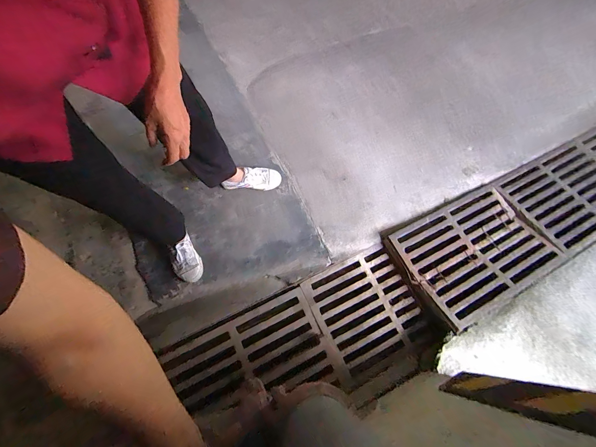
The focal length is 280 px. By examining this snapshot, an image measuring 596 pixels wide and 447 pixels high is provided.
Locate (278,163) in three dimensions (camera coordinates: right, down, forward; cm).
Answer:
(-7.8, -24.3, 114.8)

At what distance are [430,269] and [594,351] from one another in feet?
1.594

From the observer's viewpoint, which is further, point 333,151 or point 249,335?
point 333,151

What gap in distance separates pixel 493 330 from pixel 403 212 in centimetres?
46.1

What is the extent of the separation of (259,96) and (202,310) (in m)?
0.992

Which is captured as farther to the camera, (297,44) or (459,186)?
(297,44)

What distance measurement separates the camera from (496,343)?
82.2 centimetres

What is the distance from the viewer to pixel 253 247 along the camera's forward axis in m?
1.035

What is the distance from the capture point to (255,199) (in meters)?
1.103

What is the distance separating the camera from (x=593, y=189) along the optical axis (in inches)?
49.03

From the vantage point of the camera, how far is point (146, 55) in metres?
0.459

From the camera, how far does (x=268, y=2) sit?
153.0cm

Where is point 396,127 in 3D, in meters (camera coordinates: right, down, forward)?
(0.445, -0.437, 1.286)

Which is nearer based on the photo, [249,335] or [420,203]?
[249,335]

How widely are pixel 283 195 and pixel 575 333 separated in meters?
1.016

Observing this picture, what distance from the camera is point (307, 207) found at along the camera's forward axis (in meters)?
1.073

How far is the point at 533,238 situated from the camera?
101.9 centimetres

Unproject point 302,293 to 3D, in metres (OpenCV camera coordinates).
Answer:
(0.014, 0.236, 0.952)

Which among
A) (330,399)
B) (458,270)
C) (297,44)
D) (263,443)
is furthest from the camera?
(297,44)

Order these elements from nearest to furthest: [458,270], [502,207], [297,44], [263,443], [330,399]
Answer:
[263,443]
[330,399]
[458,270]
[502,207]
[297,44]

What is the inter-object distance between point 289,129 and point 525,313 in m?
1.086

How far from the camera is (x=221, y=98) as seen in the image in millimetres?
1306

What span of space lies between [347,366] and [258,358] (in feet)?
0.894
